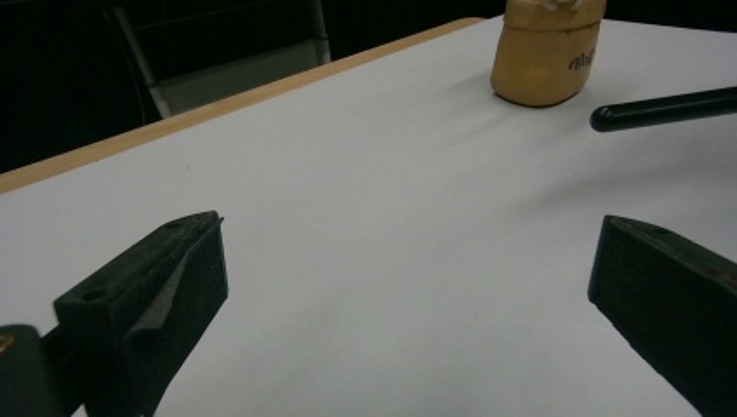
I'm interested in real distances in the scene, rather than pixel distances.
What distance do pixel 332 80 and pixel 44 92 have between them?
1.310m

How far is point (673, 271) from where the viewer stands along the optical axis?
6.9 cm

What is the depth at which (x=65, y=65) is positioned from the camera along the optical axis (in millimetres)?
1300

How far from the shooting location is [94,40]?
52.71 inches

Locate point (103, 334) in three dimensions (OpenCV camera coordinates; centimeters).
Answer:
(-3.9, 1.8, 5.5)

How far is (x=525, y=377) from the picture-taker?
0.143 meters

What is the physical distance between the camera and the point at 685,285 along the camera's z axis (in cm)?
6.7

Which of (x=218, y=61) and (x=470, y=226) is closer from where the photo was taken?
(x=470, y=226)

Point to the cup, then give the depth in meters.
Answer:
[546, 47], 0.283 meters

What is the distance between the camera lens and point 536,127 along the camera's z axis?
0.289m

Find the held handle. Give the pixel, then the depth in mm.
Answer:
[664, 108], 162 mm

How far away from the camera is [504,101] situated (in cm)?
32.9

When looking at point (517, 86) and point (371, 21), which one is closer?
point (517, 86)

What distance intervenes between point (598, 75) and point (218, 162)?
350 mm

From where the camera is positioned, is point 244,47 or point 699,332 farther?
point 244,47

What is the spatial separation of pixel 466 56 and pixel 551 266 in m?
0.317

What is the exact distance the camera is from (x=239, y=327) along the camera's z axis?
17.3cm

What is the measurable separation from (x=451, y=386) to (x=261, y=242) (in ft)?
0.420

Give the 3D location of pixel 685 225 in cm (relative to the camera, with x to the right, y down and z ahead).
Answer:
(16.6, 0.8, 19.6)
